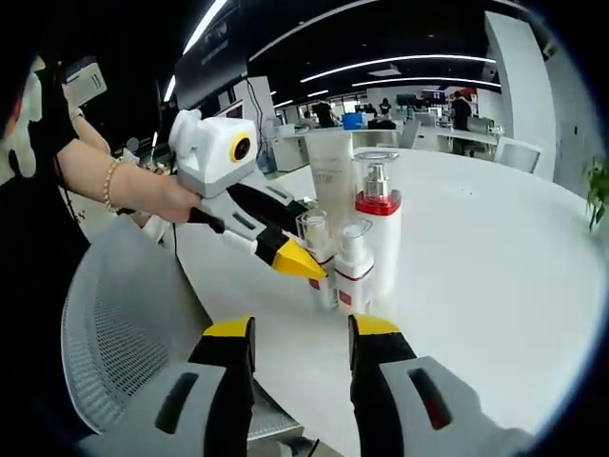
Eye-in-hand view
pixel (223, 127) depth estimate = 14 cm
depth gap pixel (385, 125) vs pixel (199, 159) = 209 cm
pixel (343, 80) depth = 434 cm
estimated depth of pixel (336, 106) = 479 cm
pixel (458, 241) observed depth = 27 cm
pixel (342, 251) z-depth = 16 cm
